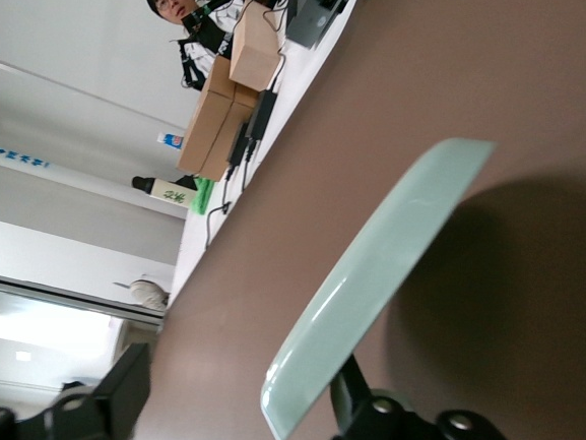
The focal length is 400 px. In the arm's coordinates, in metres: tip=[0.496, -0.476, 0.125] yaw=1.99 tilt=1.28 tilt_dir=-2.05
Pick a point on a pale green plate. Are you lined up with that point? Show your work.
Pale green plate: at (397, 234)
Spot straight below the gripper: (273, 365)
Error right in the image ≈ 0.065 m
Error up in the image ≈ 0.032 m
Image right, in the arm's axes = (cos(yaw), sin(yaw)) = (cos(1.99), sin(1.99)) = (-0.407, 0.913)
Image up, in the arm's axes = (-sin(yaw), cos(yaw)) = (-0.913, -0.407)
Move = error right · image right + error up · image up = 0.065 · (-0.407, 0.913) + 0.032 · (-0.913, -0.407) = (-0.056, 0.046) m
Target = tip + move = (0.496, -0.476) + (-0.056, 0.046) = (0.440, -0.430) m
Distance to move = √((-0.056)² + 0.046²) = 0.072 m
Lined up (within 0.02 m)? 0.072 ≥ 0.02, so no
